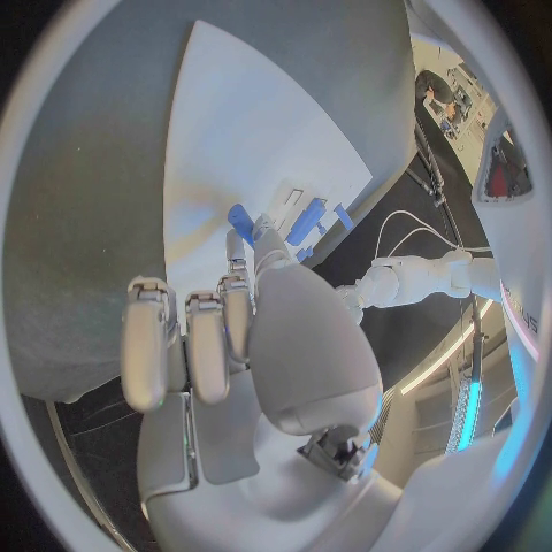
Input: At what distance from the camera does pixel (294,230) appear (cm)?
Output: 19.5 cm
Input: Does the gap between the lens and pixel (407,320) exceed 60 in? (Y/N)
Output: N
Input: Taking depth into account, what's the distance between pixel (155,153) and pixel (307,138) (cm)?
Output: 11.8 cm
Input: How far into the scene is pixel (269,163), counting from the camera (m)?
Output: 0.116 m
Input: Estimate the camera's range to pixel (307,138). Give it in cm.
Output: 11.4 cm
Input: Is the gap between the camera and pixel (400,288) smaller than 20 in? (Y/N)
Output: Y
